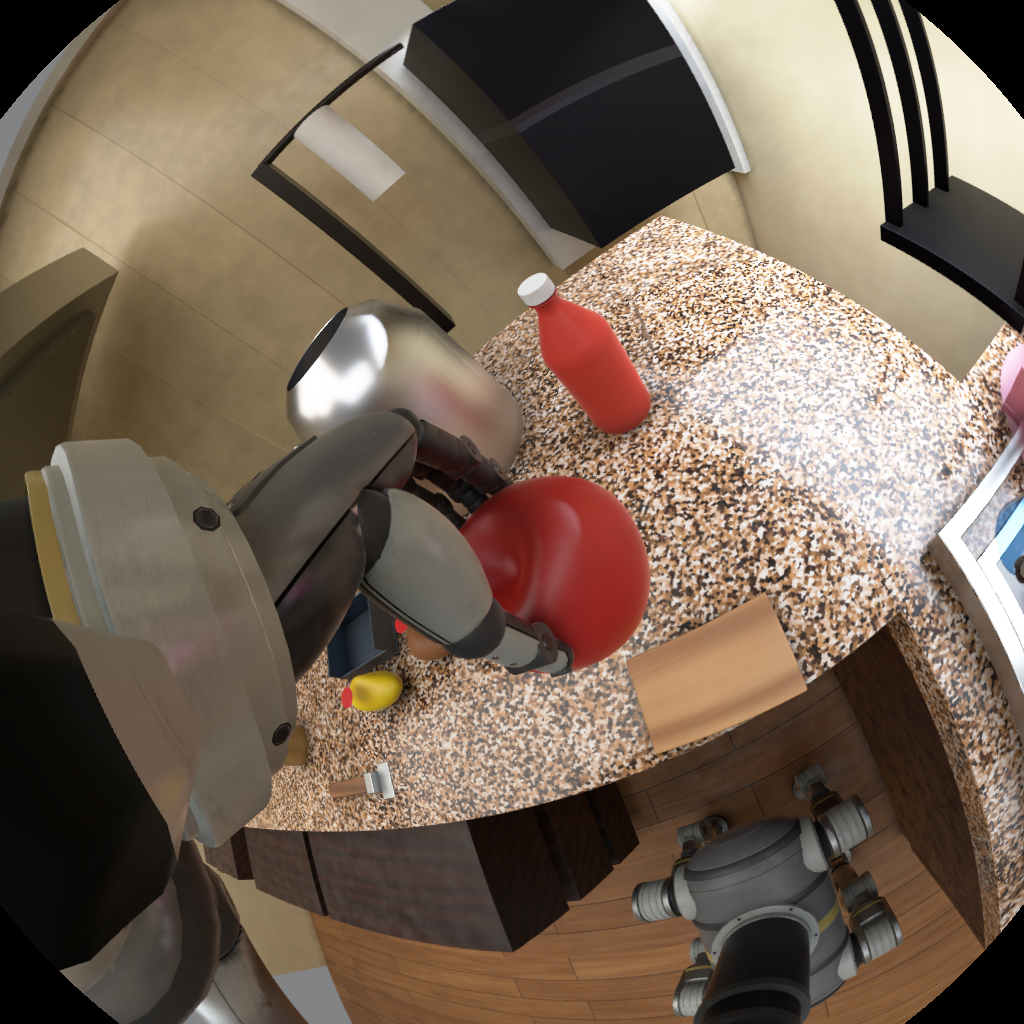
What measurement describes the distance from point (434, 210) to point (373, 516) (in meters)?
1.287

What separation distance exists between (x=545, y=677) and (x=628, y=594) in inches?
12.17

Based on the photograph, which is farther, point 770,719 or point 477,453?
point 770,719

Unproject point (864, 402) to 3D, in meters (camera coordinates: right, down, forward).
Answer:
(0.384, -0.119, 0.288)

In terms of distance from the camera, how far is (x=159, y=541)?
2.8cm

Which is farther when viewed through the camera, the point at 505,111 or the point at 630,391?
the point at 505,111

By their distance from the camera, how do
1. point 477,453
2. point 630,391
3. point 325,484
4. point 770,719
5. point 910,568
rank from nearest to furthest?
point 325,484 < point 477,453 < point 910,568 < point 630,391 < point 770,719

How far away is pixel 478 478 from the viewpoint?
158 millimetres

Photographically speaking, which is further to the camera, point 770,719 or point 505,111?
point 770,719

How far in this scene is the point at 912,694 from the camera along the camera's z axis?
1.007ft

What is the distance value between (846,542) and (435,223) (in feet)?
4.230

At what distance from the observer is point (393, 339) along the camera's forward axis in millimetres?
409

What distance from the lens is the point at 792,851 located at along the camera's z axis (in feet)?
1.142

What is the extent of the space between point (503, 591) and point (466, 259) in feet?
4.218

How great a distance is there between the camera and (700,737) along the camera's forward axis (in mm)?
276

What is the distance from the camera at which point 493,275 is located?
3.809 ft

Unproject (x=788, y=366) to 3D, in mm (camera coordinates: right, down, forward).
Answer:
(330, -174, 360)

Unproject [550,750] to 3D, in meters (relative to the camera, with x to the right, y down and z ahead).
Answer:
(0.041, 0.257, 0.363)

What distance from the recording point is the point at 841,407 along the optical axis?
0.305 metres

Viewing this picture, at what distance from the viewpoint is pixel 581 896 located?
1.734ft

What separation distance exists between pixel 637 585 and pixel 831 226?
1.557 metres

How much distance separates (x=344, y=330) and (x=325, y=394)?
3.22 inches

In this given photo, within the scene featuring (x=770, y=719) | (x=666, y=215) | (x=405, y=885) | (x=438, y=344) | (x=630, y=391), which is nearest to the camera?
(x=630, y=391)
